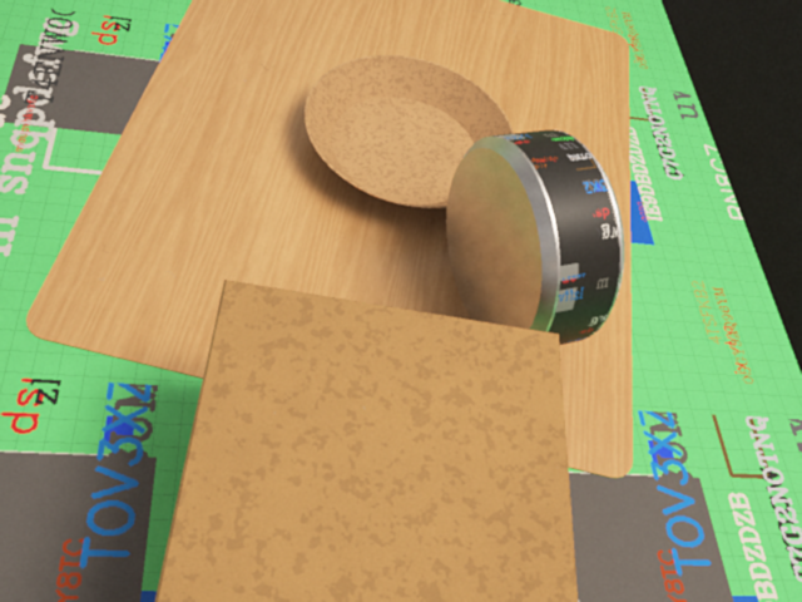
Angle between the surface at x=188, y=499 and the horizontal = 0°
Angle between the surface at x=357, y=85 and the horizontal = 45°
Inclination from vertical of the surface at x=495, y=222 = 0°
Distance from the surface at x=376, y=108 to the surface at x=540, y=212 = 16cm
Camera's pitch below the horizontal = 52°
